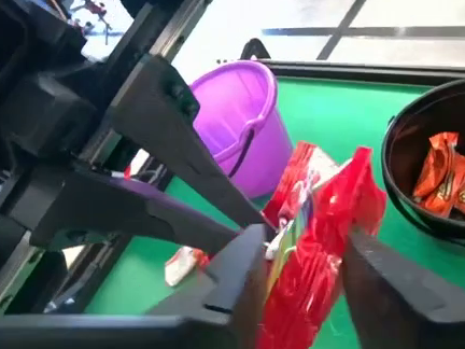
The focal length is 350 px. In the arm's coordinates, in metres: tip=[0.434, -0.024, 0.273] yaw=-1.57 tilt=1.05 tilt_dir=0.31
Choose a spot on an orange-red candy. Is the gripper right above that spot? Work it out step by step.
Orange-red candy: pixel (437, 161)
Spot straight below the gripper: (310, 245)
Error right in the picture ≈ 0.052 m
Error up in the picture ≈ 0.173 m
Picture right, in the arm's axes = (cos(yaw), sin(yaw)) = (cos(-1.57), sin(-1.57)) = (0.001, -1.000)
Picture up, in the arm's axes = (-sin(yaw), cos(yaw)) = (1.000, 0.001)
Move = error right · picture right + error up · picture up = 0.052 · (0.001, -1.000) + 0.173 · (1.000, 0.001) = (0.173, -0.052) m
Goal = tip + move = (0.434, -0.024) + (0.173, -0.052) = (0.607, -0.076) m
Length of the move = √(0.173² + (-0.052)²) = 0.181 m
Lined up (within 0.02 m)? 0.181 ≥ 0.02, so no
